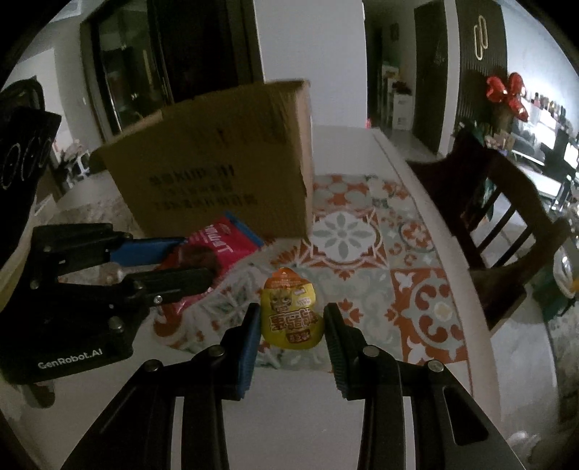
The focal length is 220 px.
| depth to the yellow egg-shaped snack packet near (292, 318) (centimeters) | 11 |
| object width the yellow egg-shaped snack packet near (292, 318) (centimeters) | 3 |
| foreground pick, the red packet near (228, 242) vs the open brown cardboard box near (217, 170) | red packet |
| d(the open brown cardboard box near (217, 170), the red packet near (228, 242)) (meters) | 0.09 |
